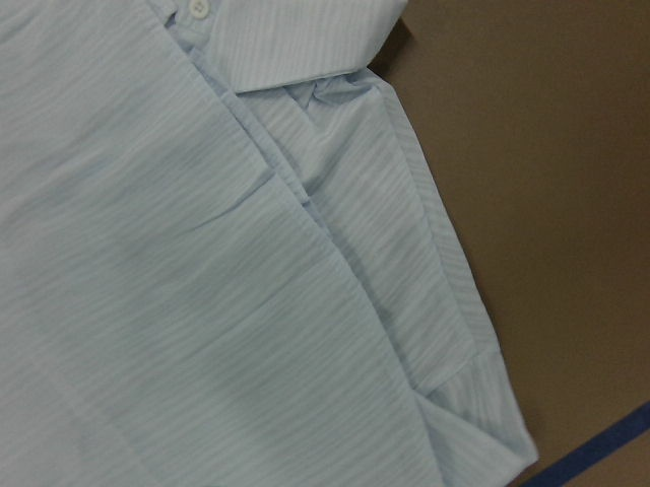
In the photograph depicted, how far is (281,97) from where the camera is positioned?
0.262 metres

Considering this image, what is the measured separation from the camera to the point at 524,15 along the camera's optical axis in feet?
0.790

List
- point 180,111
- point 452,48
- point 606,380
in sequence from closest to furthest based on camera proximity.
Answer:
1. point 606,380
2. point 452,48
3. point 180,111

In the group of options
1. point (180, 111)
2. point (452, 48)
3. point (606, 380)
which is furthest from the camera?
point (180, 111)

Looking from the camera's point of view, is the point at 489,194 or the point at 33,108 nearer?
the point at 489,194

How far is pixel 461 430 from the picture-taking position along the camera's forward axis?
22.3 cm

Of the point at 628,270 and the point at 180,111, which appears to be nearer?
the point at 628,270

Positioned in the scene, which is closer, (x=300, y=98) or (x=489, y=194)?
(x=489, y=194)

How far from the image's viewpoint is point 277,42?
26.4 centimetres

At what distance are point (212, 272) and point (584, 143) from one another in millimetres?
202

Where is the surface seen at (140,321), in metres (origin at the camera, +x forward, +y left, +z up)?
(0.261, 0.103, -0.044)

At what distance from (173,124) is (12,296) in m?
0.142

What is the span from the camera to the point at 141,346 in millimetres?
258

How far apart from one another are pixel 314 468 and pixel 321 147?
165mm

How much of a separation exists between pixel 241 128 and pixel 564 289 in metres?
0.188

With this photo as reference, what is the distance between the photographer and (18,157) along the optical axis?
0.288 m

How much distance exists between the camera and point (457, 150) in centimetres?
24.1

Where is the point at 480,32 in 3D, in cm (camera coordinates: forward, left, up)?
(24.4, -8.0, 10.9)

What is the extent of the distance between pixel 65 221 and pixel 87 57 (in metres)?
0.101

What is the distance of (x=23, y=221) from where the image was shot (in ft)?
0.932

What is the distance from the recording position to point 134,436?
0.252 metres

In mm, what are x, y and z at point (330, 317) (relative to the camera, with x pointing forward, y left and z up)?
(245, -2, -39)

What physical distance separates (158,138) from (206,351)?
0.410 feet
